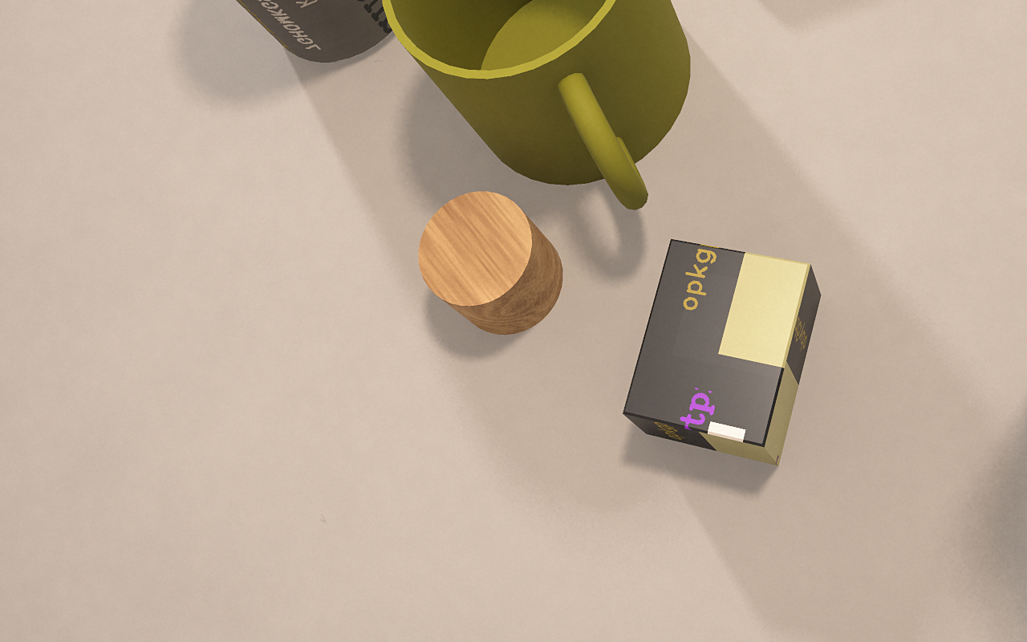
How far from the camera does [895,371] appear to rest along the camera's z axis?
42.6 centimetres

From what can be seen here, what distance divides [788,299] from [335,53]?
229mm

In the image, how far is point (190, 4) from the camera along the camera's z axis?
57.4 centimetres

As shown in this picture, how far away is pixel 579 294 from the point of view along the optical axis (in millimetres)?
472

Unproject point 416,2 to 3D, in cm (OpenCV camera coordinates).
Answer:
(-3.5, -11.4, 44.9)

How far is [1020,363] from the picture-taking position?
414mm

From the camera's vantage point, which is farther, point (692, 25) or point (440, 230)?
point (692, 25)

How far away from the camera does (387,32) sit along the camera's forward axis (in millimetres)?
526

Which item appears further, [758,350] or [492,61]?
[492,61]

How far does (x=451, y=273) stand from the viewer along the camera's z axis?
448mm

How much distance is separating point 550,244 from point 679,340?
7.9 cm

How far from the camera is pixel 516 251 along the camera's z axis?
1.450 feet

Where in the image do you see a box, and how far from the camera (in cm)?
(724, 350), 41.0 cm

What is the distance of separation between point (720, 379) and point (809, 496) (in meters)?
0.055

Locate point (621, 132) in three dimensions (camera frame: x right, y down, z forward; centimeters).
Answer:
(3.9, -6.9, 45.4)

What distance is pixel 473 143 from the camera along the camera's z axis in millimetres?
505

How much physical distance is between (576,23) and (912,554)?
24.1 centimetres

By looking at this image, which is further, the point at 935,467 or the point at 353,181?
the point at 353,181
